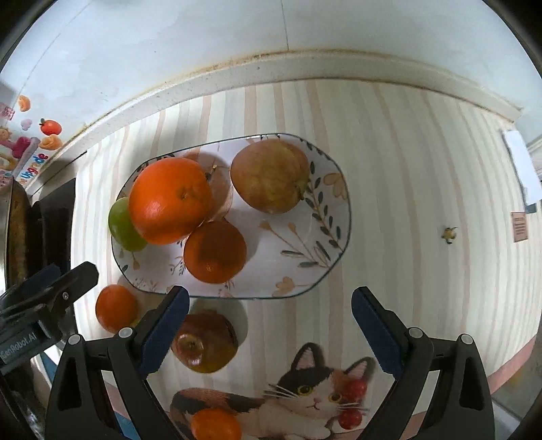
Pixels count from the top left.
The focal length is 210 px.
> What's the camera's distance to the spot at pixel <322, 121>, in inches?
About 8.7 inches.
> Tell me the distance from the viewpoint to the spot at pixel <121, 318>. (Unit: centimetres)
About 18.4 centimetres.
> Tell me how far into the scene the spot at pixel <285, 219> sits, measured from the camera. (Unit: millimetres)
About 203 millimetres.
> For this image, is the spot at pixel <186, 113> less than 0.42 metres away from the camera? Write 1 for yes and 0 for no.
1
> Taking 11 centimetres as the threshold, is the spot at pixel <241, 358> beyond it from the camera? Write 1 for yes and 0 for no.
1
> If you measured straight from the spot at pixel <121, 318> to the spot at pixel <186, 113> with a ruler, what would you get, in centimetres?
About 28.8 centimetres.
